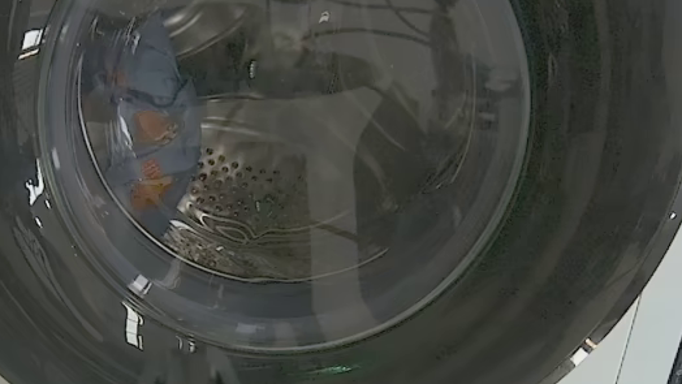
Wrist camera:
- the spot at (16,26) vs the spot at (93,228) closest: spot at (16,26)
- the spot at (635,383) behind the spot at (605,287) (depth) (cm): 7.2
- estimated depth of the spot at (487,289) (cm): 40.5
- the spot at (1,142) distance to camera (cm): 34.4
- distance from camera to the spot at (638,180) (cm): 36.0
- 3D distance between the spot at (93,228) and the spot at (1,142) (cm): 8.9
